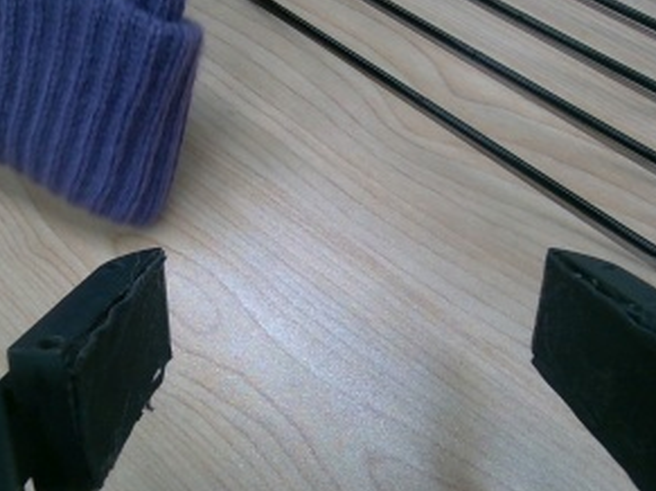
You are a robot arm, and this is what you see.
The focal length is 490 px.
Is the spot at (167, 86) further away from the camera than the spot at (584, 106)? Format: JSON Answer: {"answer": false}
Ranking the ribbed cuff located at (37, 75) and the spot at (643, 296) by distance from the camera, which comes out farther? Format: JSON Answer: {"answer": "ribbed cuff located at (37, 75)"}
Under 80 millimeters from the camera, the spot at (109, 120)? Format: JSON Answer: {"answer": false}
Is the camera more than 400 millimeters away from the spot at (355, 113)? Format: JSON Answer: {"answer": false}
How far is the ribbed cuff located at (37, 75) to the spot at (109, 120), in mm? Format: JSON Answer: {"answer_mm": 23}
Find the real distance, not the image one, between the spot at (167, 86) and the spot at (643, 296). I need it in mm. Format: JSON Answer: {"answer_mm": 119}
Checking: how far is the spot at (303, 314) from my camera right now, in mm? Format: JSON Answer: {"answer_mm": 140}
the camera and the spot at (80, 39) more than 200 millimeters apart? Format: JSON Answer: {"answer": false}
